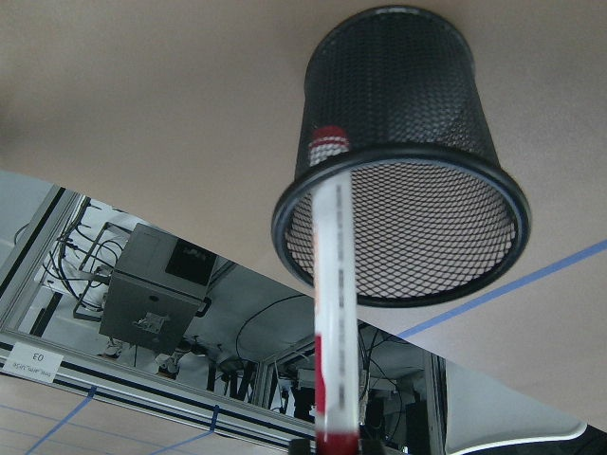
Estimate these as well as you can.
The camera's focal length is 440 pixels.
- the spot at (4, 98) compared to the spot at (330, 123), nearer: the spot at (330, 123)
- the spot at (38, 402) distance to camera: 34 inches
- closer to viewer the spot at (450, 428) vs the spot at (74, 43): the spot at (74, 43)
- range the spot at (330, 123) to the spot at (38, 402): 38 inches
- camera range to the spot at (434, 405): 51 inches
